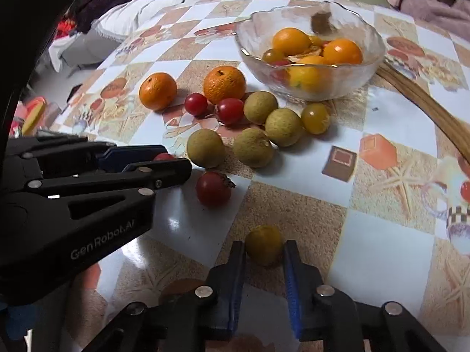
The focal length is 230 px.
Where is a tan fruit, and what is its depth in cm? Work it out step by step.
Pixel: (205, 148)
Endpoints: (188, 156), (222, 142)
Size in pixels = sqrt((222 - 188)^2 + (156 - 142)^2) = 37 px
Real size ≈ 2.5 cm
Distance from the camera = focal length * real size / size in pixels = 230 * 2.5 / 37 = 15.5 cm
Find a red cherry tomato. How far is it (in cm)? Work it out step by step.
Pixel: (213, 186)
Endpoints: (205, 206), (221, 172)
Size in pixels = sqrt((221 - 205)^2 + (206 - 172)^2) = 38 px
Real size ≈ 2.2 cm
Distance from the camera = focal length * real size / size in pixels = 230 * 2.2 / 38 = 13.3 cm
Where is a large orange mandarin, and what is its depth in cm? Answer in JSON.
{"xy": [224, 83], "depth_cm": 16.3}
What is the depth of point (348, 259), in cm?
12.3
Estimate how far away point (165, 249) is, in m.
0.140
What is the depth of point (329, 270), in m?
0.122
